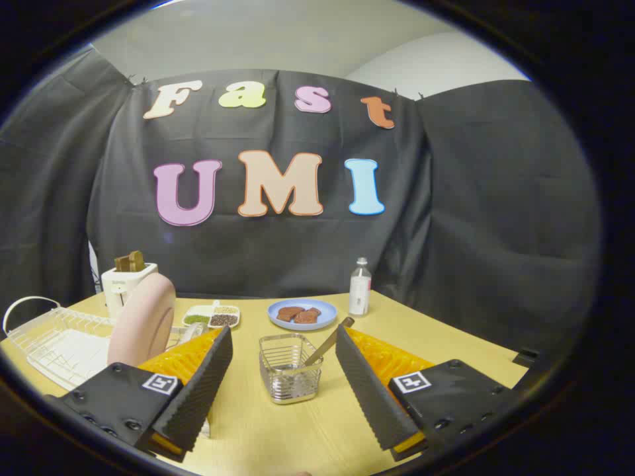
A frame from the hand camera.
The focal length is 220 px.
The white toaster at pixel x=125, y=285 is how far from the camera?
32.7 centimetres

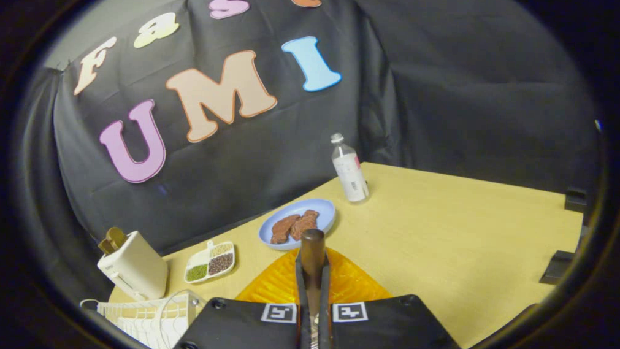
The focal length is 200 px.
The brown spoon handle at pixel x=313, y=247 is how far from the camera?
10.4 centimetres

